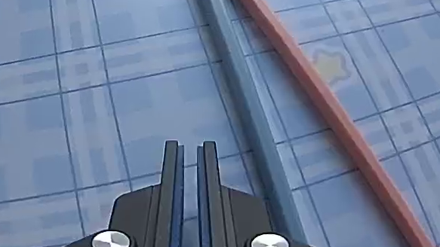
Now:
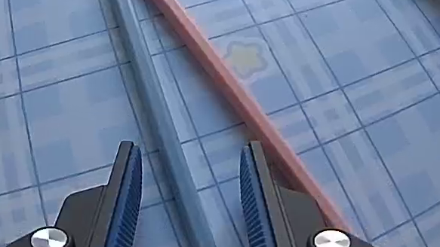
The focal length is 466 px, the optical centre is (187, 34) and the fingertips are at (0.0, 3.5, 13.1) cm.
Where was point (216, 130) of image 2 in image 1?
[304, 134]
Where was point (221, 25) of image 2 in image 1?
[307, 32]
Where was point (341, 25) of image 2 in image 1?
[413, 42]
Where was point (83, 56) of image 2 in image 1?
[172, 52]
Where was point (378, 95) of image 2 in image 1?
out of view
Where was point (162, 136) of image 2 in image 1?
[258, 136]
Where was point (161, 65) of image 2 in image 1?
[252, 67]
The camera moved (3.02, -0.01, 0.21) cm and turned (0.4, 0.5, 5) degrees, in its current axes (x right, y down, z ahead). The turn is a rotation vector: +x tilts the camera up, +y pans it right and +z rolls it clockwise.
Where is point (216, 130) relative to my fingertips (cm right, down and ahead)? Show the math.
In image 1: (304, 134)
Lens distortion: small
With the camera's turn undone = (304, 134) rotated by (-0.4, -0.5, -5) degrees = (308, 127)
Shift in x = 308 − 216 = 92 px
Pixels from centre = 308 − 187 = 121 px
Depth = (focal length × move right − pixels from centre × move ahead) / shift = (466 × 3.02 − 121 × 0.21) / 92 = (1407.32 − 25.41) / 92 = 1381.91 / 92 = 15.0 cm
Right of the camera = (x − centre x) × depth / focal length = (216 − 187) × 15.0 / 466 = 0.9 cm
Down from the camera = (y − centre y) × depth / focal length = (130 − 34) × 15.0 / 466 = 3.1 cm
From the fingertips = (right, down, depth) − fingertips = (0.9, 3.1, 15.0) − (0.0, 3.5, 13.1) = (0.9, -0.4, 1.9) cm
Would the fingertips close on that exact spot? no
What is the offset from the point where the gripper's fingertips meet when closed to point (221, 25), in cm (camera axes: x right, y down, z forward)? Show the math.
In image 1: (307, 32)
Lens distortion: small
With the camera's turn undone = (307, 32) rotated by (-0.4, -0.5, -5) degrees = (302, 25)
Shift in x = 302 − 221 = 81 px
Pixels from centre = 302 − 187 = 115 px
Depth = (focal length × move right − pixels from centre × move ahead) / shift = (466 × 3.02 − 115 × 0.21) / 81 = (1407.32 − 24.15) / 81 = 1383.17 / 81 = 17.1 cm
Right of the camera = (x − centre x) × depth / focal length = (221 − 187) × 17.1 / 466 = 1.2 cm
Down from the camera = (y − centre y) × depth / focal length = (25 − 34) × 17.1 / 466 = -0.3 cm
From the fingertips = (right, down, depth) − fingertips = (1.2, -0.3, 17.1) − (0.0, 3.5, 13.1) = (1.2, -3.8, 4.0) cm
Would the fingertips close on that exact spot? no
